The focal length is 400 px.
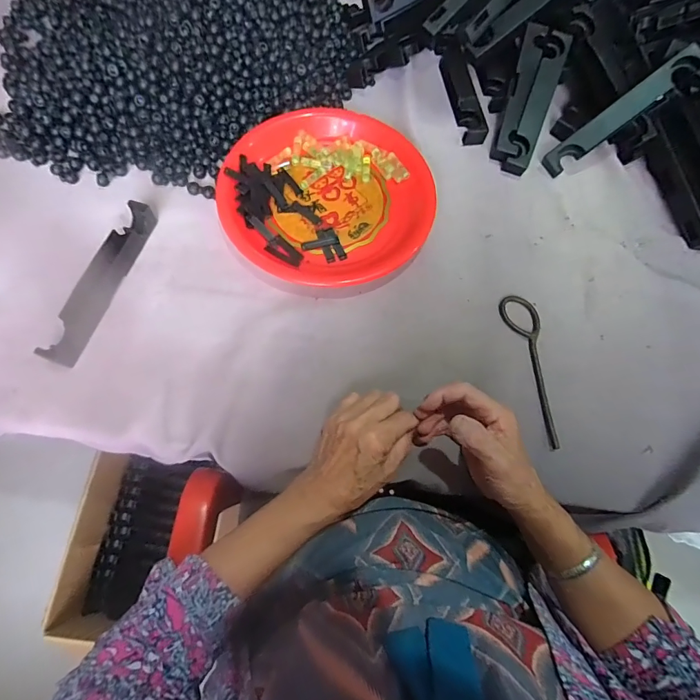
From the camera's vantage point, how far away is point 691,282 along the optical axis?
1.651 ft

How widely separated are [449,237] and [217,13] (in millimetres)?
408

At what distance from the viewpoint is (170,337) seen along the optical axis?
1.433 ft

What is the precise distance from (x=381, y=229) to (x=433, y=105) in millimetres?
234

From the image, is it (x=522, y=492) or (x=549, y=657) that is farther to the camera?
(x=522, y=492)

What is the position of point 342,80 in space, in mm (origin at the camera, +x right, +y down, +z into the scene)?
(-10, -386, 575)

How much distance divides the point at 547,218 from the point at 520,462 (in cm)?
34.4

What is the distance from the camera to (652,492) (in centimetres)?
41.8

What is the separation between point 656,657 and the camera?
326 mm

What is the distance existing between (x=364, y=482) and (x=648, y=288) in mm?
422

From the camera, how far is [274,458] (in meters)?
0.409

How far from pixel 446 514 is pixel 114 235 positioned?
1.582 ft

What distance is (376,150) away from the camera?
20.85 inches

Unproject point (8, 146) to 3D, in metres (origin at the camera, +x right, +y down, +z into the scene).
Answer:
(-0.427, -0.255, 0.503)

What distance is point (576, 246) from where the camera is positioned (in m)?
0.510

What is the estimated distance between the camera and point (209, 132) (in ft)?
1.689

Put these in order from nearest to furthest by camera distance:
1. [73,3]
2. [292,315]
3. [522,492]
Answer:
[522,492] → [292,315] → [73,3]

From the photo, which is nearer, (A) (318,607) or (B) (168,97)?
(A) (318,607)

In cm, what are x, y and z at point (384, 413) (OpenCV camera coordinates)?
(3.2, 5.9, 37.5)

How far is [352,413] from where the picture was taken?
377 millimetres

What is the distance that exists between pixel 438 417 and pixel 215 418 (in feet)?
0.737

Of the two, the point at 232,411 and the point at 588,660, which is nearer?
the point at 588,660

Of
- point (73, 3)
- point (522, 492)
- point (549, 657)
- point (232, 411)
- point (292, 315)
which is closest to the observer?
point (549, 657)
